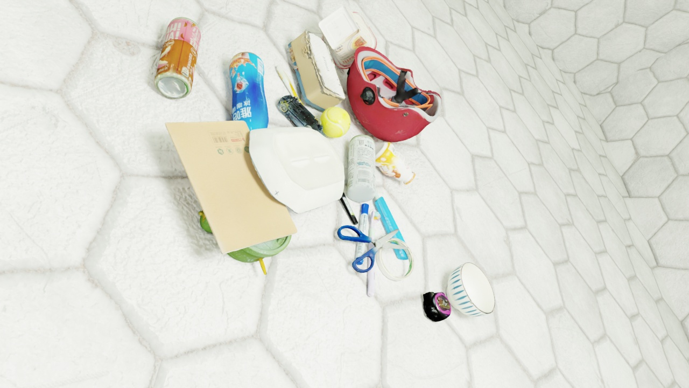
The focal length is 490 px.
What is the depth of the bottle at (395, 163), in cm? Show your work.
Edges: (383, 143), (412, 180)
Physical span parallel to the image plane ≈ 10.9 cm
Apparent span = √((412 − 383)² + (180 − 143)²) = 47 px
Distance = focal length × physical span / apparent span = 490 × 10.9 / 47 = 113.6 cm
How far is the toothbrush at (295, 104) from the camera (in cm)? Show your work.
Edges: (275, 67), (321, 133)
Physical span parallel to the image plane ≈ 16.9 cm
Apparent span = √((321 − 275)² + (133 − 67)²) = 80 px
Distance = focal length × physical span / apparent span = 490 × 16.9 / 80 = 103.5 cm
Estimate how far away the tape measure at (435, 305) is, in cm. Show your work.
Edges: (437, 292), (437, 321)
Physical span parallel to the image plane ≈ 6.0 cm
Apparent span = 321 − 292 = 29 px
Distance = focal length × physical span / apparent span = 490 × 6.0 / 29 = 101.4 cm
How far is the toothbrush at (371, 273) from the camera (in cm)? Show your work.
Edges: (374, 210), (370, 296)
Physical span parallel to the image plane ≈ 16.8 cm
Apparent span = √((374 − 370)² + (296 − 210)²) = 86 px
Distance = focal length × physical span / apparent span = 490 × 16.8 / 86 = 95.7 cm
